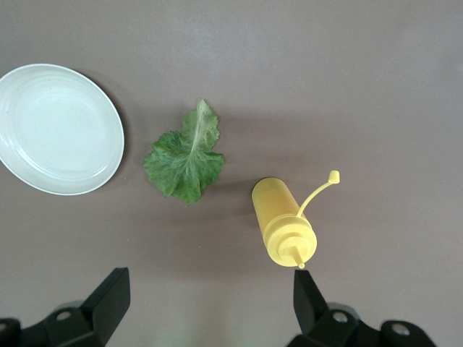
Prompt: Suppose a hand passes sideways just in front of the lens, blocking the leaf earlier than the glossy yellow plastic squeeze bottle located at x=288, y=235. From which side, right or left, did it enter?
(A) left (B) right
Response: A

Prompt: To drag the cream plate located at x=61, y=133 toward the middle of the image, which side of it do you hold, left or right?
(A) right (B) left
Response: A

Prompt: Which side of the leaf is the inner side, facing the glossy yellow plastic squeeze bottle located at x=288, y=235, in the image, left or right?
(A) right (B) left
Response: A

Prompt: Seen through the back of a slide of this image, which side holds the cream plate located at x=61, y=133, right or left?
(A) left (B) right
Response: B

